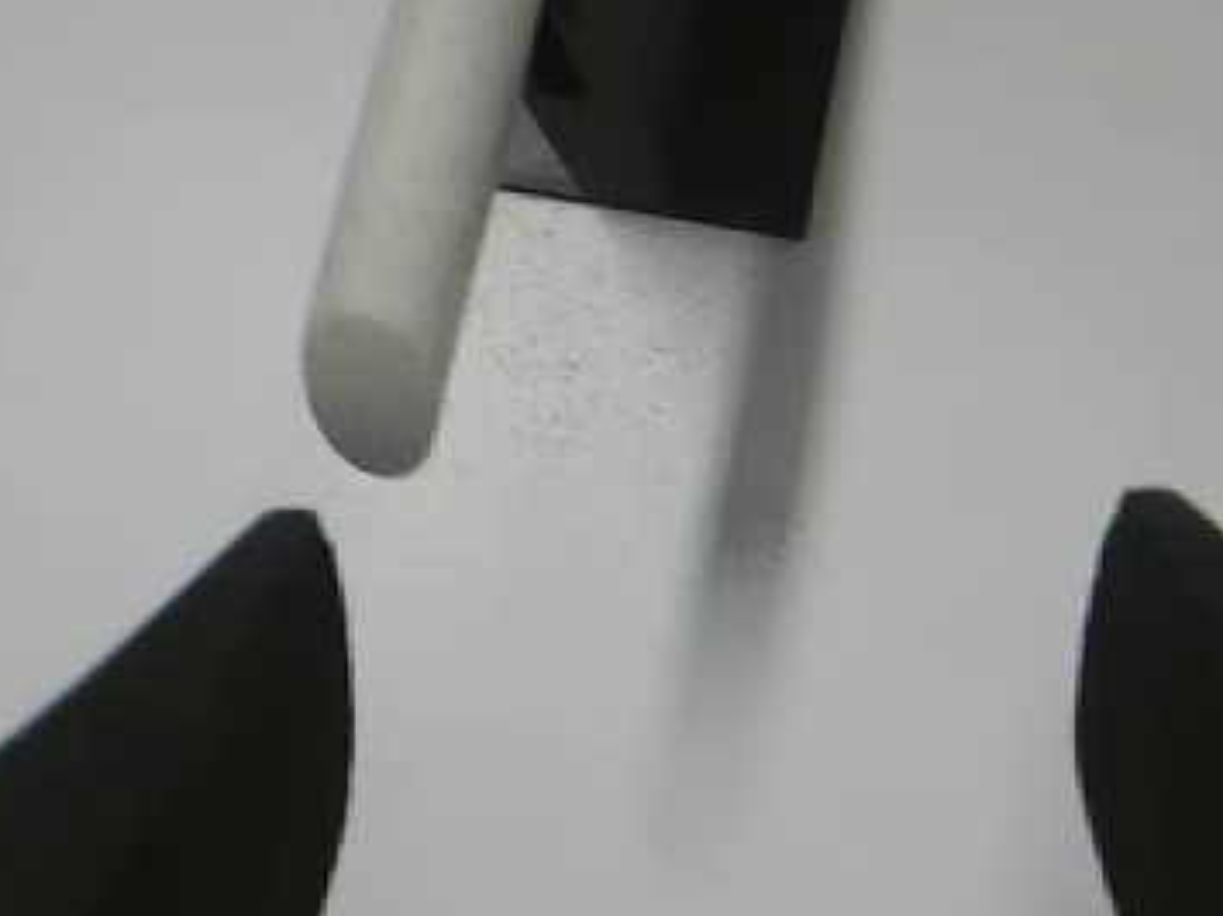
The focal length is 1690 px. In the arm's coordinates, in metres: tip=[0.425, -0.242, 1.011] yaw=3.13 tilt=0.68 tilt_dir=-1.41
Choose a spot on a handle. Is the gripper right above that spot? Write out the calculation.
Handle: pixel (422, 184)
Where the gripper would land: (854, 674)
Error right in the image ≈ -0.047 m
Error up in the image ≈ 0.059 m
Image right, in the arm's axes = (cos(yaw), sin(yaw)) = (cos(3.13), sin(3.13)) = (-1.000, 0.012)
Image up, in the arm's axes = (-sin(yaw), cos(yaw)) = (-0.012, -1.000)
Move = error right × image right + error up × image up = -0.047 × (-1.000, 0.012) + 0.059 × (-0.012, -1.000) = (0.046, -0.060) m
New position = tip + move = (0.425, -0.242) + (0.046, -0.060) = (0.471, -0.302) m
Distance to move = √(0.046² + (-0.060)²) = 0.076 m
Lined up (within 0.02 m)? 0.076 ≥ 0.02, so no
